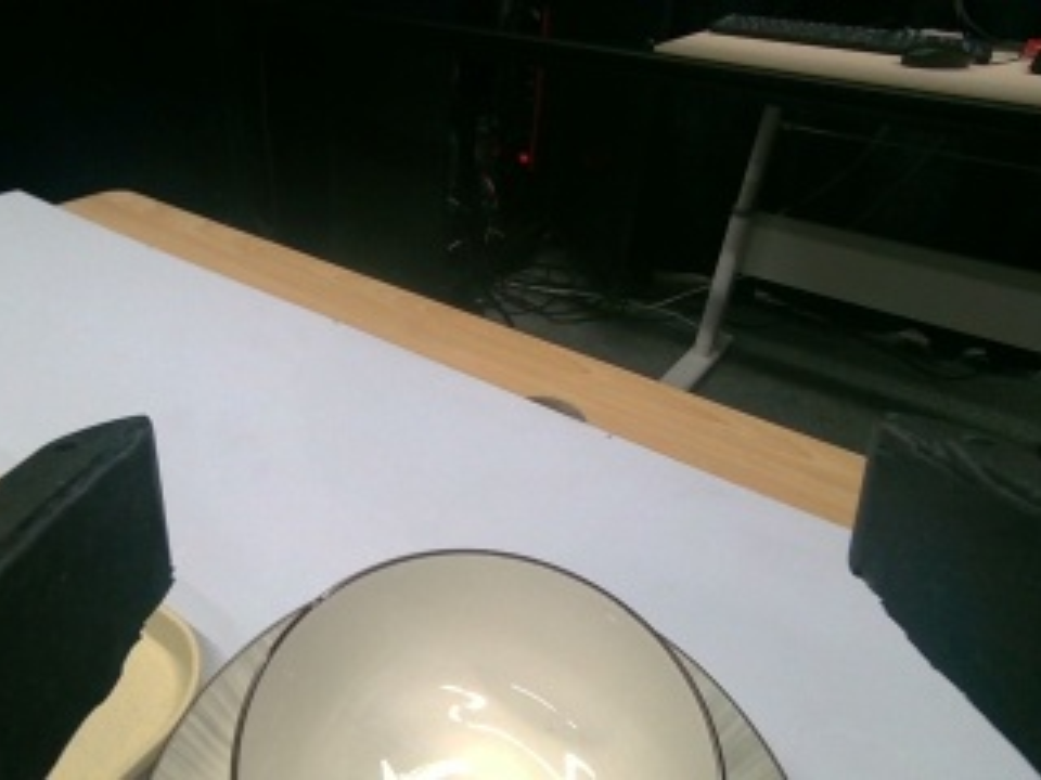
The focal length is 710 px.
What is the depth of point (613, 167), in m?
1.647
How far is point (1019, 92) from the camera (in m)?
0.831
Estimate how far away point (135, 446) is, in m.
0.079
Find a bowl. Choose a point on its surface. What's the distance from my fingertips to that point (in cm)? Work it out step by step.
Where the fingertips would meet: pixel (496, 444), depth ≈ 11.2 cm
Bowl: pixel (470, 667), depth ≈ 20.7 cm
Ahead = object depth − fingertip depth = 20.7 − 11.2 = 9.5 cm
Right of the fingertips ≈ 0.0 cm
Down from the fingertips ≈ 7.3 cm
Distance = √(ahead² + right² + down²) = √(9.5² + 0.0² + 7.3²) = 12.0 cm
